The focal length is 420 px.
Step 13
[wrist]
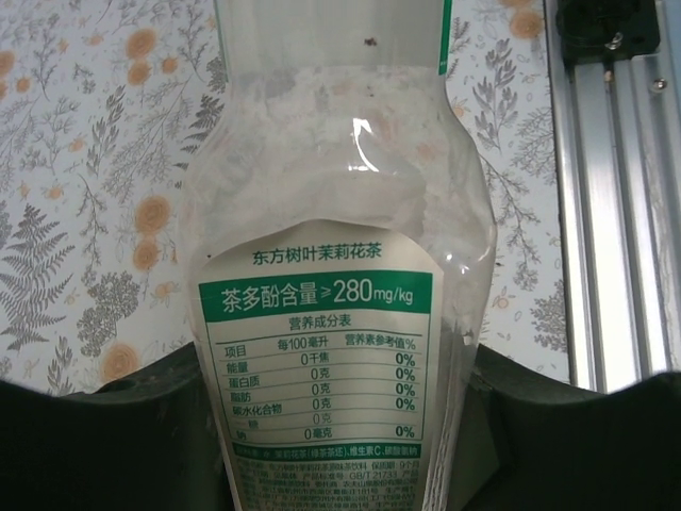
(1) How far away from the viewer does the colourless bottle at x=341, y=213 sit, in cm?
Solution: 6.7
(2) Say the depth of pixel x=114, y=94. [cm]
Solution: 46.6
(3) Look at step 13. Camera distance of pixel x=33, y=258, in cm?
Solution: 43.5
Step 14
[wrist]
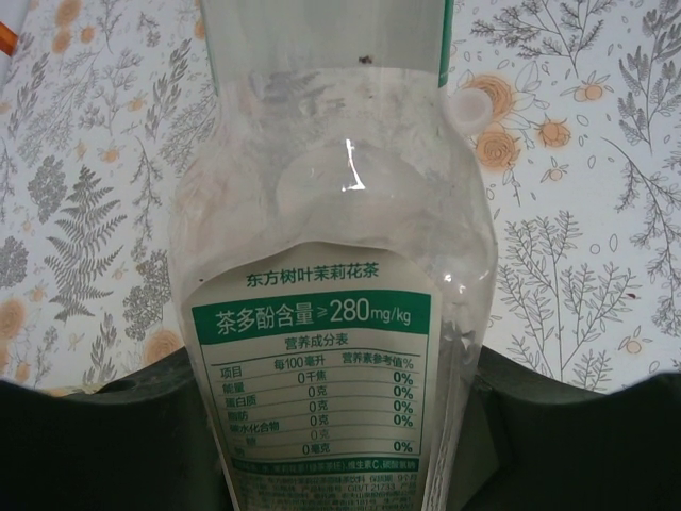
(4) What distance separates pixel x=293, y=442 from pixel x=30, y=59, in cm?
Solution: 60.9
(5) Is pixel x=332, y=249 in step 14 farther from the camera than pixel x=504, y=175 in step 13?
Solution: Nope
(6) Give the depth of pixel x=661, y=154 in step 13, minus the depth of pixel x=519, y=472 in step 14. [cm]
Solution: 25.9
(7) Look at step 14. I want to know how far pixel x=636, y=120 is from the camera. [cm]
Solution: 27.2
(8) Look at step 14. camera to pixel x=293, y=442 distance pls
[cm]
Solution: 8.2
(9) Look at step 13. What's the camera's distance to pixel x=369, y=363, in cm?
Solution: 7.5
